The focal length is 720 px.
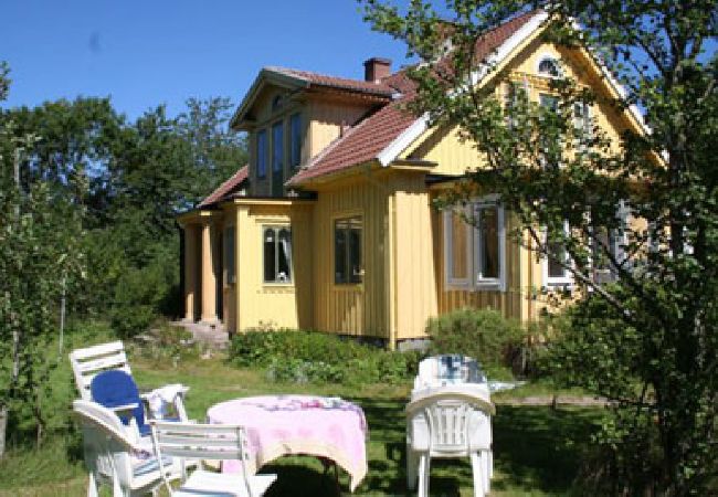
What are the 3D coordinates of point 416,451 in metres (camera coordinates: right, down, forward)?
(0.44, 1.54, 5.45)

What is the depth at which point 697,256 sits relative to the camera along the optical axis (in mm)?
4379

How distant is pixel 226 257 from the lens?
1758cm

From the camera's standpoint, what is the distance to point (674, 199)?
433 centimetres

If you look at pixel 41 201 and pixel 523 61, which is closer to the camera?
pixel 41 201

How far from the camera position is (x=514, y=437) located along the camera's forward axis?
7.85 m

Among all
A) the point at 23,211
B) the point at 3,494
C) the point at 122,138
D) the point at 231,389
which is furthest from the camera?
the point at 122,138

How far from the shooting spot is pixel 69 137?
39.9m

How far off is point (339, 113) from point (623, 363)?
12887 mm

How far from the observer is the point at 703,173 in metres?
4.36

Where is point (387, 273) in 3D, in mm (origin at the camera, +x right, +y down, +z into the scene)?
(539, 475, 13727)

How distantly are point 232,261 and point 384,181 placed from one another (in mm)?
5269

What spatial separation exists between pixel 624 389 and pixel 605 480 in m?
0.89

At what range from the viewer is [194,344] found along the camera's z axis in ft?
52.5

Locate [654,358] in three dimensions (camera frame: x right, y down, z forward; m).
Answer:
(1.91, 0.71, 4.65)

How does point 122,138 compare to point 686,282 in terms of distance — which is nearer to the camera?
point 686,282

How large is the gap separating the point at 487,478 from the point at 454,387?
1.14 metres

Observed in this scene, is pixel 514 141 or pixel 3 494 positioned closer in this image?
pixel 514 141

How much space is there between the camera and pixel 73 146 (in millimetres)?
40125

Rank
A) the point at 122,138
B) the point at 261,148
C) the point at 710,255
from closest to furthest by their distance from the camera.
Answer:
the point at 710,255, the point at 261,148, the point at 122,138

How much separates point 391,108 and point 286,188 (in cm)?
310

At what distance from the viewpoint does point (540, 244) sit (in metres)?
4.89

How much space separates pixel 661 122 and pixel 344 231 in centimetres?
1114
